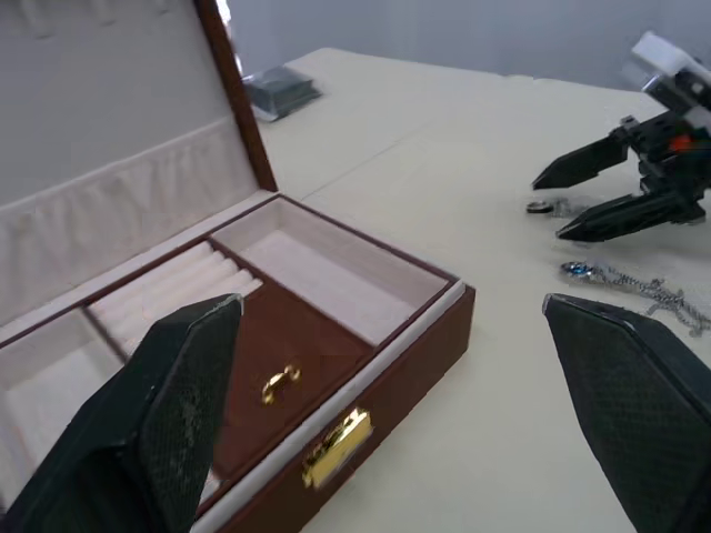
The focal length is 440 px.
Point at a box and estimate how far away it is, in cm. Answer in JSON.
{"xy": [144, 210], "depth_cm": 29.9}
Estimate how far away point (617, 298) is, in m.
0.29
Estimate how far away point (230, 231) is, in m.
0.31
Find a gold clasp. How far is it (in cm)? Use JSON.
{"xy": [292, 374], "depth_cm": 19.9}
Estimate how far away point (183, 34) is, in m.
0.28
